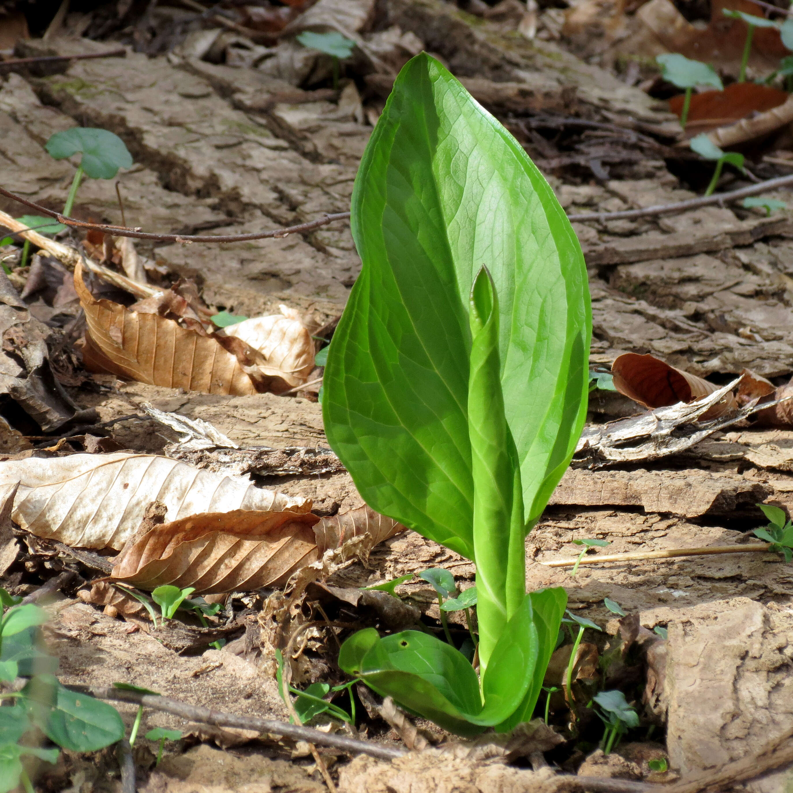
Question: Say which is physically larger, the thin bare branch at (659,553) or the green sprout at (460,386).
Answer: the green sprout

Question: What's the straight distance from the green sprout at (460,386) over to the thin bare branch at (659,553)? (in centimeters)
Answer: 12.0 cm

Question: Width of the green sprout at (460,386) please. (in centimeters)
Answer: 7.9 cm

Question: Estimate how far from the lens the thin bare branch at (659,553) is. (in centimeters)
Answer: 42.5 cm

Question: Not the length, the width: how wide is the thin bare branch at (659,553)? (in centimeters)
Answer: 0.3 cm

